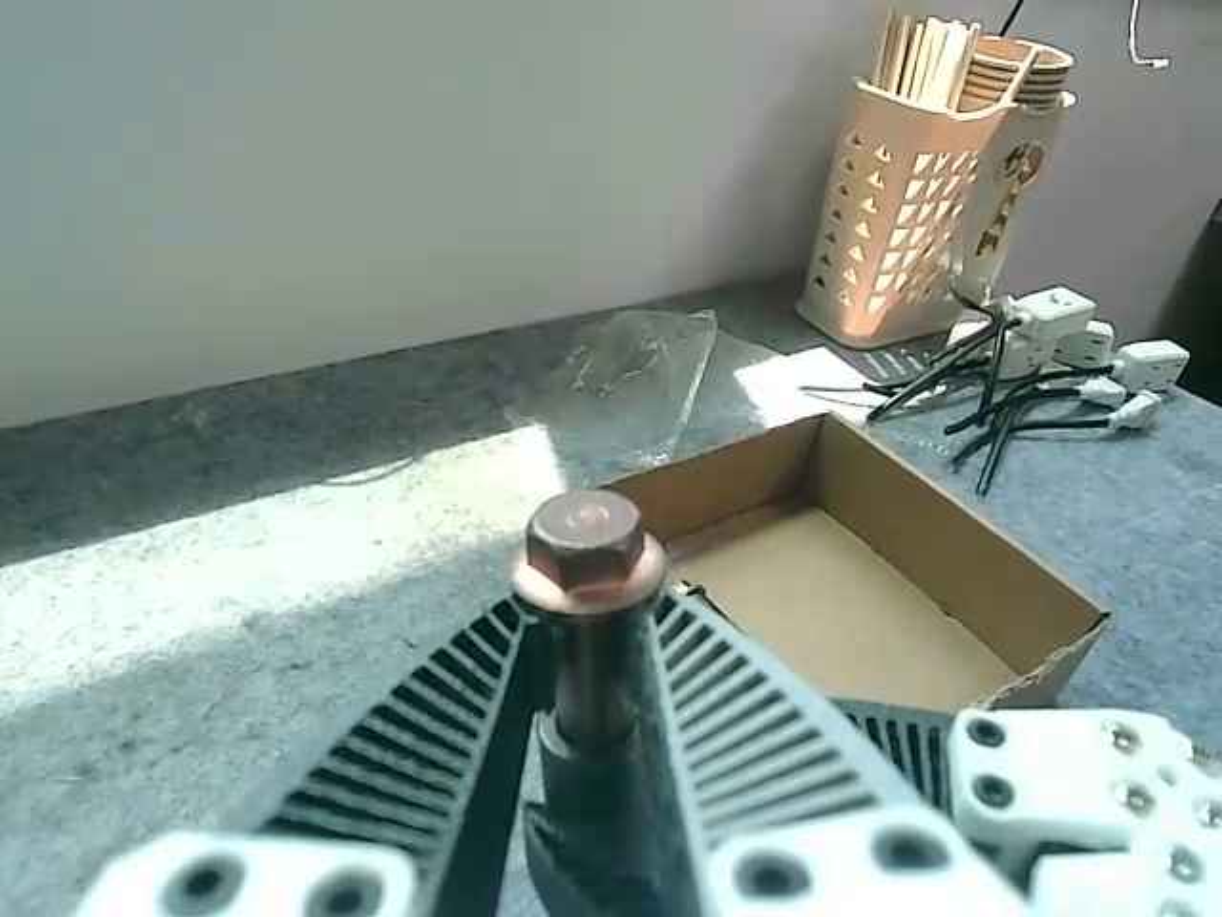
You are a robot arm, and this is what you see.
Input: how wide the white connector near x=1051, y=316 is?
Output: roughly 1.4 inches
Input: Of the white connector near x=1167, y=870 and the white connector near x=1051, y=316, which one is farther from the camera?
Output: That's the white connector near x=1051, y=316.
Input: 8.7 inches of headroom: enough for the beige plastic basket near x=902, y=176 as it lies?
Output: Yes.
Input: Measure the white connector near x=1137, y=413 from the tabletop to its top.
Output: I'd say 0.7 inches.
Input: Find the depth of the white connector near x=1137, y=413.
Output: It's about 20.9 inches away.
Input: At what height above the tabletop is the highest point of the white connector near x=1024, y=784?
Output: It reaches 6.9 inches.
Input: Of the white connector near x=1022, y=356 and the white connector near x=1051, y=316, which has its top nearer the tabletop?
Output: It's the white connector near x=1022, y=356.
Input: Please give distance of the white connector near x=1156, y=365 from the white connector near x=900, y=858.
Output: They're about 23.5 inches apart.
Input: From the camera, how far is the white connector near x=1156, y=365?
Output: Looks like 22.2 inches.
